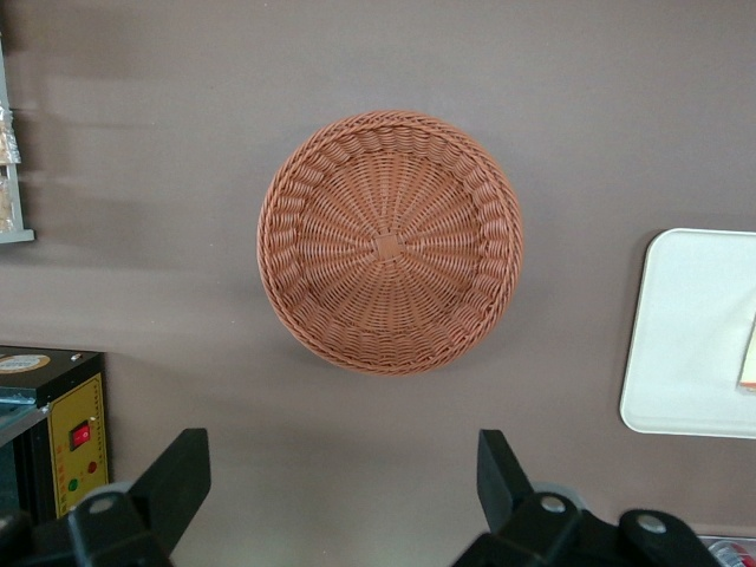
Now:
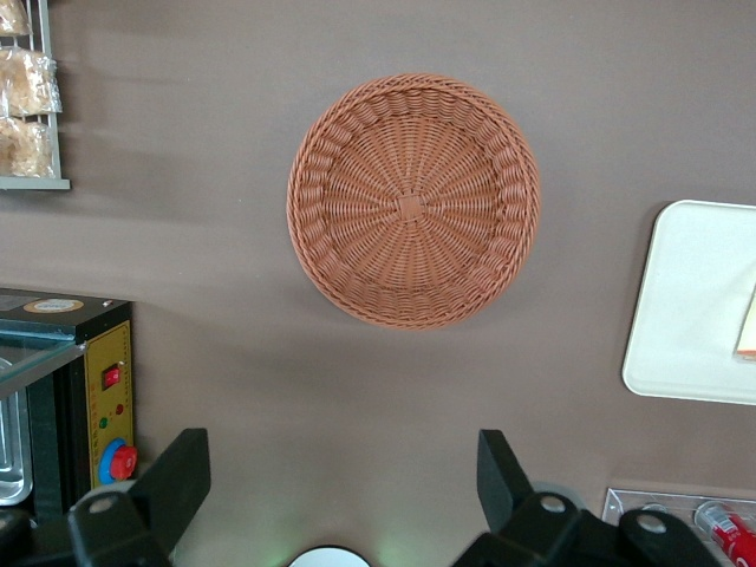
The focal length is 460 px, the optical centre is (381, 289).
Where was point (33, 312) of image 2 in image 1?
out of view
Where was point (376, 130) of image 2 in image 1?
[349, 168]
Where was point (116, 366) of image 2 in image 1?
[86, 423]
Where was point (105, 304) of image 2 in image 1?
[74, 358]
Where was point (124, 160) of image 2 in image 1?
[89, 207]
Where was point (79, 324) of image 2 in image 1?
[41, 386]
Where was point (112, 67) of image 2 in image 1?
[73, 114]
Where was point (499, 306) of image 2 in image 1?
[486, 345]
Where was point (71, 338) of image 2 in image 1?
[32, 401]
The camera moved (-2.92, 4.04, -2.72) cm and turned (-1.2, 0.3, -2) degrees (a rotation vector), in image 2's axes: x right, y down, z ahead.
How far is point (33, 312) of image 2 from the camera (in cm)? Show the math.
Same point in image 1: out of view, so can't triangulate
Depth ~ 54.1 cm
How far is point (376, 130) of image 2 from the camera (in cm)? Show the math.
Same point in image 1: (349, 168)
Lens distortion: small
Without the rotation = (349, 168) rotated by (1.2, -0.3, 2) degrees = (351, 157)
Shift in y = 157 - 130 = 27 px
Pixels from centre = 157 - 289 = -132 px
Depth = (focal length * move down - pixels from centre * move ahead) / shift = (460 * 4.04 - (-132) * (-2.72)) / 27 = (1858.4 - 359.04) / 27 = 1499.36 / 27 = 55.5 cm
